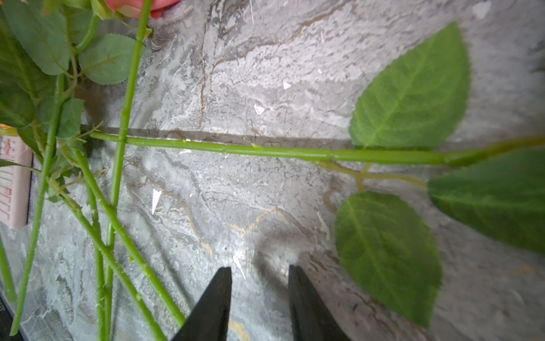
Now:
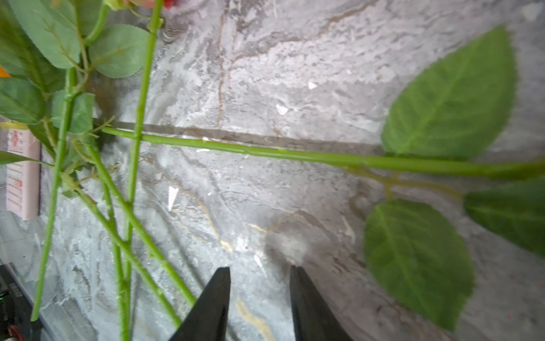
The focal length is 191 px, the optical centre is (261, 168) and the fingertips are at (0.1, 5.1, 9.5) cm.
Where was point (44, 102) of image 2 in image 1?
[34, 107]
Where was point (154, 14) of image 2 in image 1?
[140, 22]
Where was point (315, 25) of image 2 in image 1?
[288, 29]
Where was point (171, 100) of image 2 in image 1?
[157, 105]
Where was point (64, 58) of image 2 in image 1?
[55, 65]
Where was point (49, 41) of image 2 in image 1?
[40, 50]
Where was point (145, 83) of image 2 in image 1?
[131, 87]
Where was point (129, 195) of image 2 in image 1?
[113, 198]
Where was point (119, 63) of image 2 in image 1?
[109, 70]
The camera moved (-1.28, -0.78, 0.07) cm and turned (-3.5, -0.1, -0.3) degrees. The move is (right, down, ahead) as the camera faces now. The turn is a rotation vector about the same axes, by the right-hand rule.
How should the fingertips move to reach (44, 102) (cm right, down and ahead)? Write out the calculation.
In image 1: (34, 107)
Lens distortion: small
With the camera's turn undone = (34, 107) rotated by (3.5, 0.1, 0.3) degrees = (30, 93)
Shift in x = 30 - 44 = -14 px
Pixels from centre = 30 - 261 = -231 px
Depth = (focal length * move right - pixels from centre * move ahead) / shift = (191 * (-1.28) - (-231) * 0.07) / (-14) = (-244.48 - (-16.17)) / (-14) = -228.31 / (-14) = 16.3 cm
Right of the camera ~ -18.6 cm
Down from the camera ~ -5.2 cm
Offset = (right, down, depth) - fingertips = (-18.6, -5.2, 16.3) - (0.1, 5.1, 9.5) = (-18.7, -10.3, 6.8) cm
If I closed now, would that point be between the fingertips? no
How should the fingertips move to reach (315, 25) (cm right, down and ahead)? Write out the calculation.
In image 1: (288, 29)
Lens distortion: small
With the camera's turn undone = (288, 29) rotated by (3.5, 0.1, 0.3) degrees = (290, 10)
Shift in x = 290 - 315 = -25 px
Pixels from centre = 290 - 261 = 29 px
Depth = (focal length * move right - pixels from centre * move ahead) / shift = (191 * (-1.28) - 29 * 0.07) / (-25) = (-244.48 - 2.03) / (-25) = -246.51 / (-25) = 9.9 cm
Right of the camera ~ 2.8 cm
Down from the camera ~ -6.9 cm
Offset = (right, down, depth) - fingertips = (2.8, -6.9, 9.9) - (0.1, 5.1, 9.5) = (2.7, -12.0, 0.4) cm
If I closed now, would that point be between the fingertips? no
